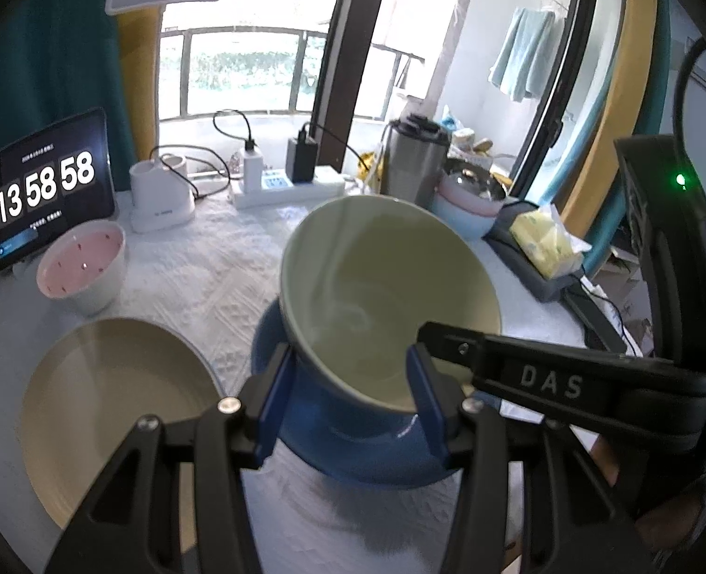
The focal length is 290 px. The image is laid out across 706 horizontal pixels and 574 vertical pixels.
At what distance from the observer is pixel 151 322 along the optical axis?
0.189 metres

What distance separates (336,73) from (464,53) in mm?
2075

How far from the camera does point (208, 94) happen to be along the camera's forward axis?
137.4 cm

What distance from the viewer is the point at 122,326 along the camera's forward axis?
18.2 cm

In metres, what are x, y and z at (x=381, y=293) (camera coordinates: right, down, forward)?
(0.019, 0.005, 0.191)

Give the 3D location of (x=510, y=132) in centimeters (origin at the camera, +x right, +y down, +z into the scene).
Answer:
(133.8, -129.4, 189.3)

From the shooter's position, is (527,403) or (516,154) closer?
(527,403)

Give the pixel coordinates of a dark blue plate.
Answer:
[351, 459]

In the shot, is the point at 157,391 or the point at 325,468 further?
the point at 157,391

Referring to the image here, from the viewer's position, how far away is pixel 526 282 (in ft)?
1.291

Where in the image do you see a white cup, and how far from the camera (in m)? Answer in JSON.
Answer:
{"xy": [161, 192], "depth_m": 0.323}

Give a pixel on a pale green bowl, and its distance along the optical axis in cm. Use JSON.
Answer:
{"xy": [379, 282], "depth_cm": 19.1}

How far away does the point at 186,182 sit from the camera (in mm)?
349

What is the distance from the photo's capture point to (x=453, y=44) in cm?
151.6

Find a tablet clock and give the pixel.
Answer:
[47,189]

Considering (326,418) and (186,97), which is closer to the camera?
(326,418)

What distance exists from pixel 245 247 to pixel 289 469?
0.258 meters

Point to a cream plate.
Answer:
(107, 398)

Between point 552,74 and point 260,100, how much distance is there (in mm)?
1734

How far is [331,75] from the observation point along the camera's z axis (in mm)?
444

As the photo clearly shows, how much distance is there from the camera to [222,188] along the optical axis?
0.407m

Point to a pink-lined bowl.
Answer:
(80, 262)

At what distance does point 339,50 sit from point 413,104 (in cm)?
183.5
